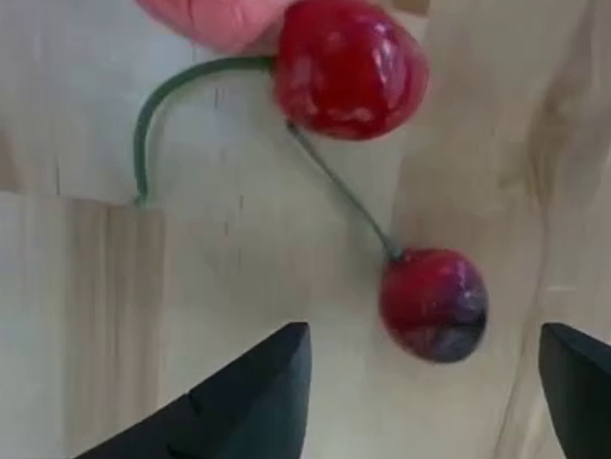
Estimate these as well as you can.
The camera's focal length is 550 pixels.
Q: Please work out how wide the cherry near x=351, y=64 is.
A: 2.5 cm
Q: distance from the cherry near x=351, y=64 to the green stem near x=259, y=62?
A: 2.3 cm
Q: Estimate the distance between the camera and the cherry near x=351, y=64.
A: 8.5 cm
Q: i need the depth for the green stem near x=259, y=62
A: 9.9 cm
